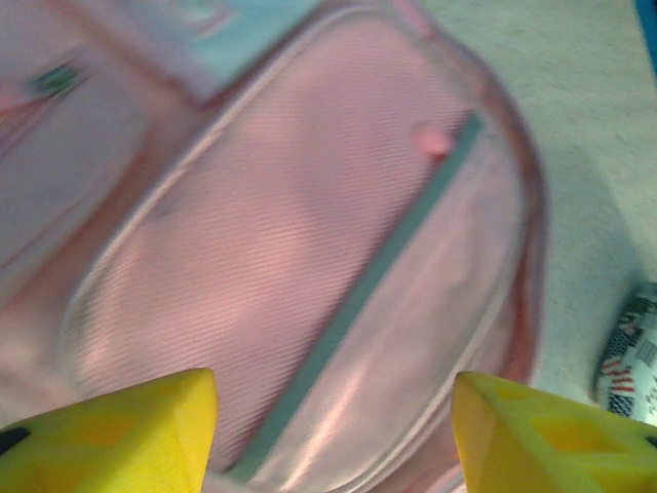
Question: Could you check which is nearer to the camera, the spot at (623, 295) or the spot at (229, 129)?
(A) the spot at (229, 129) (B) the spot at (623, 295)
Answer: (A) the spot at (229, 129)

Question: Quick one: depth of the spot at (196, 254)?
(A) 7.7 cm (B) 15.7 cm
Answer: (B) 15.7 cm

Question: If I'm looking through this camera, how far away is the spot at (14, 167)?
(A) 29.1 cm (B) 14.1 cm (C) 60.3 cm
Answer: (B) 14.1 cm

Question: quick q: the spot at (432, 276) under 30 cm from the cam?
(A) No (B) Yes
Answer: (B) Yes

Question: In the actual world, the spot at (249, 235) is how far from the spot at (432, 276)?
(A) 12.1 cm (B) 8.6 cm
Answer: (B) 8.6 cm

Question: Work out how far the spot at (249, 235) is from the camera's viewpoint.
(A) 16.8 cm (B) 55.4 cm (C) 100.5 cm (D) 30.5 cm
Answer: (A) 16.8 cm

